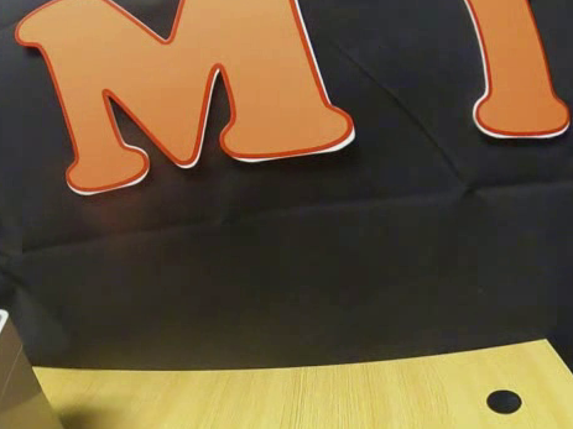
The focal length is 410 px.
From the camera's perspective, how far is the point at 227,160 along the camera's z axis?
1.643ft

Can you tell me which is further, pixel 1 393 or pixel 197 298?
pixel 197 298

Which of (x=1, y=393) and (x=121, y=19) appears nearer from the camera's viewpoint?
(x=1, y=393)

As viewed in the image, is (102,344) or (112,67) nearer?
(112,67)

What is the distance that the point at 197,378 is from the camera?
641 mm

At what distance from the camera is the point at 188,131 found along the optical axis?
0.486m

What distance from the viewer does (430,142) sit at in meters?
0.481

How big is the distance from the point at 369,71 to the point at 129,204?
37.7 centimetres

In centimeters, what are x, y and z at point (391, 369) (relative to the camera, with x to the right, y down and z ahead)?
(19.2, 28.2, 61.7)

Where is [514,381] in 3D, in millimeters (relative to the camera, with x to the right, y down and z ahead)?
(390, 267, 516)

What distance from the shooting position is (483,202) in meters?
0.502

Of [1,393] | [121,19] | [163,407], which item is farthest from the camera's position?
[163,407]

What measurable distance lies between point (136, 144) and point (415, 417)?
591mm

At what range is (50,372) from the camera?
65.6cm

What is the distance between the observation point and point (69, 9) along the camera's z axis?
0.423 meters

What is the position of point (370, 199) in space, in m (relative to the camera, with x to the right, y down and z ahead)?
(0.110, -0.024, 0.512)

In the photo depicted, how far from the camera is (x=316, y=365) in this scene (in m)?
0.637

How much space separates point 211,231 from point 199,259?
0.052 metres

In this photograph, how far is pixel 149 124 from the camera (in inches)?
19.01

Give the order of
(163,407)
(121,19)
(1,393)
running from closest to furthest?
1. (1,393)
2. (121,19)
3. (163,407)

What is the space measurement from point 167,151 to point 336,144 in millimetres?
212

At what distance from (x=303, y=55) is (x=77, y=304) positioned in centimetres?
55.4

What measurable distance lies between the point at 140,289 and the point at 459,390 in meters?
0.540
